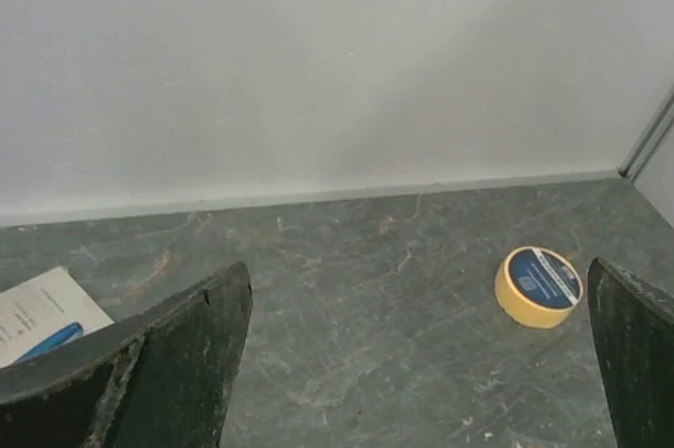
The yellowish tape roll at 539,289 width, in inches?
3.8 in

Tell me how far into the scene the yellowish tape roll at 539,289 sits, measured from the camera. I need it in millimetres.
713 mm

